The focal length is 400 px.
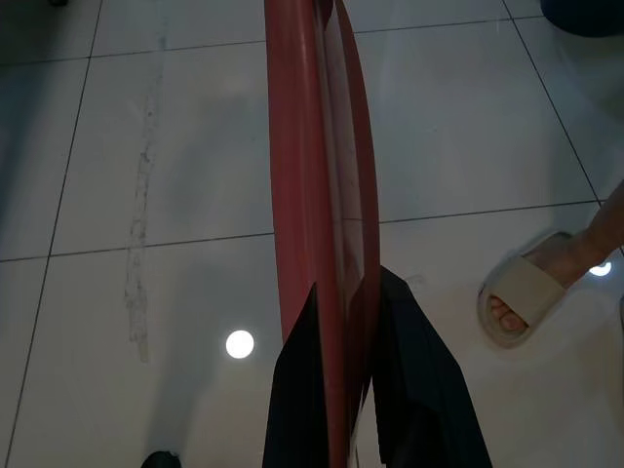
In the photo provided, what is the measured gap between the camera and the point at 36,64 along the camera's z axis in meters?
1.032

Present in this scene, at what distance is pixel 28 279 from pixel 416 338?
0.923m

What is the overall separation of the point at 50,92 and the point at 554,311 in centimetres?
122.1

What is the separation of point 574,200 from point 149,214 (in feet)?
2.885

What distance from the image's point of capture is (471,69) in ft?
3.180

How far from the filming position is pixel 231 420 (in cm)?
66.1

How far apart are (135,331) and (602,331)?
82.5cm

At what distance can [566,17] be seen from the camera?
99.3cm

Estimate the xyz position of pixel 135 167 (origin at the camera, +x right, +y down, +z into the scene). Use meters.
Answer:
(-0.397, -0.144, 0.889)

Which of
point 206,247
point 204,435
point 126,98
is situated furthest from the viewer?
point 126,98

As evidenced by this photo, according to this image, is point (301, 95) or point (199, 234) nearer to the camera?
point (301, 95)

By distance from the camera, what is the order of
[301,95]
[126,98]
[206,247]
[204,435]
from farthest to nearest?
[126,98], [206,247], [204,435], [301,95]

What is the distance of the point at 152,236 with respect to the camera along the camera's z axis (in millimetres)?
815

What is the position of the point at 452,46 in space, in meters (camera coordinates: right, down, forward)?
(0.353, -0.468, 1.004)

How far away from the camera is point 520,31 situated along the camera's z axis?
101.6cm

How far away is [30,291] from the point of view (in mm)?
777

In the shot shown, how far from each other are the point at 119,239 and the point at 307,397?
2.783 ft

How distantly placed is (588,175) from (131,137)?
1.012 metres

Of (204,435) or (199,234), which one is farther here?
(199,234)

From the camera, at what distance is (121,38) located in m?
1.061

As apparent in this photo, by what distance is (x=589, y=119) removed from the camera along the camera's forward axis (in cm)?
90.1

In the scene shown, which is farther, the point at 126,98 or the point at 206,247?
the point at 126,98

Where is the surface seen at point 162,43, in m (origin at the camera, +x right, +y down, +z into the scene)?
(-0.397, -0.496, 1.047)
